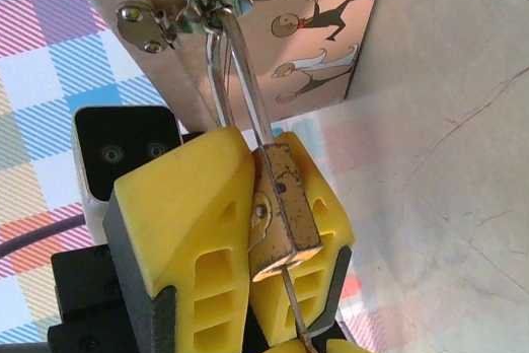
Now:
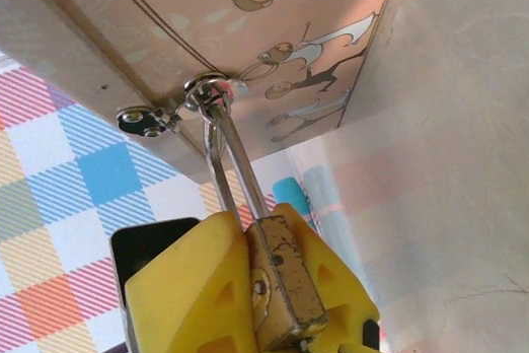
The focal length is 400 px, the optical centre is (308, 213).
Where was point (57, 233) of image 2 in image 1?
[42, 170]
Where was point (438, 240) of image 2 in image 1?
[398, 119]
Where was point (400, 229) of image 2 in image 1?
[370, 129]
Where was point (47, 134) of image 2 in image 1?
[37, 69]
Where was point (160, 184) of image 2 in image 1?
hidden
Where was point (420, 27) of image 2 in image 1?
out of view
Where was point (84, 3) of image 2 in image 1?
out of view
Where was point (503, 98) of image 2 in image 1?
out of view
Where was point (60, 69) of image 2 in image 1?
out of view
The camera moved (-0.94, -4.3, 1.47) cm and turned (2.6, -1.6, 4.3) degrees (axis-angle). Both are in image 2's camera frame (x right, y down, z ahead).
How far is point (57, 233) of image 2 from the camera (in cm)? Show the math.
Same point in image 1: (42, 170)
Lens distortion: small
Corrected for the turn = (42, 170) rotated by (-2.6, 1.6, -4.3) degrees = (57, 208)
Parallax in y = 208 − 233 = -25 px
Pixels from centre = 208 − 213 = -5 px
Depth = (focal length × move down − pixels from centre × move ahead) ÷ parallax = (400 × (-4.3) − (-5) × 1.47) ÷ (-25) = (-1720 − (-7.35)) ÷ (-25) = -1712.65 ÷ (-25) = 68.5 cm
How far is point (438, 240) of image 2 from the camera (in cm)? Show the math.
Same point in image 1: (398, 119)
Lens distortion: small
Corrected for the turn = (398, 119) rotated by (-2.6, 1.6, -4.3) degrees = (402, 131)
Parallax in y = 131 − 240 = -109 px
Pixels from centre = 131 − 213 = -82 px
Depth = (focal length × move down − pixels from centre × move ahead) ÷ parallax = (400 × (-4.3) − (-82) × 1.47) ÷ (-109) = (-1720 − (-120.54)) ÷ (-109) = -1599.46 ÷ (-109) = 14.7 cm
